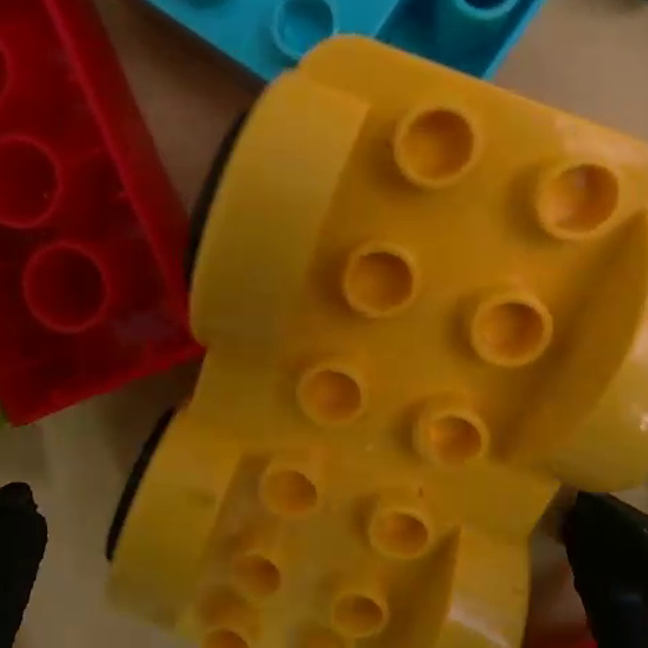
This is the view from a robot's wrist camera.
Aiming the tool tip at the blue block located at (301, 14) without moving forward requires 0.0 cm to the left and 7.8 cm up.
Along the gripper's own axes, the red block located at (52, 189) is offset from the fingertips by 3.7 cm to the left, 5.5 cm up and 1.0 cm forward.
The axial distance from the jaws to the blue block located at (301, 14) is 1.2 cm.
